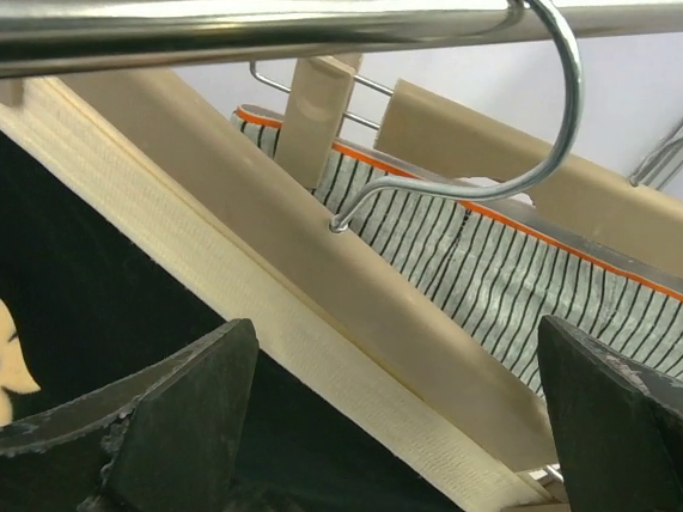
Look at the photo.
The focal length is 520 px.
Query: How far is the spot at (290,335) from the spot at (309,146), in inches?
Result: about 2.9 in
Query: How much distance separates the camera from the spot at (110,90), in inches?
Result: about 5.9 in
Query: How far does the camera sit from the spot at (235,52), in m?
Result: about 0.069 m
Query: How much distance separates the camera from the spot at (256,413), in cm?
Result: about 22.1 cm
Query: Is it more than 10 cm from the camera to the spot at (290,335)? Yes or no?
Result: yes
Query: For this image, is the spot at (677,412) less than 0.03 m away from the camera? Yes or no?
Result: no
